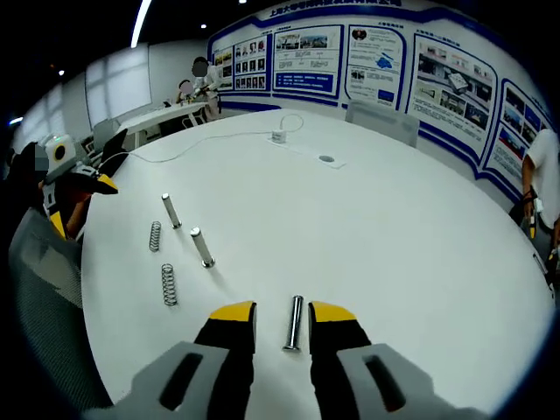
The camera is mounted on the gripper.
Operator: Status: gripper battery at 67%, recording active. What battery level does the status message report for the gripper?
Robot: The gripper battery is at 67%.
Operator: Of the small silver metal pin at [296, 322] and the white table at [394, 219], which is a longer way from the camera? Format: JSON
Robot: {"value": "white table"}
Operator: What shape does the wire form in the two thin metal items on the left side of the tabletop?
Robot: Coiled spirals
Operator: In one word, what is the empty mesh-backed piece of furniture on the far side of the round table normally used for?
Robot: Sitting
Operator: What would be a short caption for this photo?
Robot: Gripper over metal pins and springs
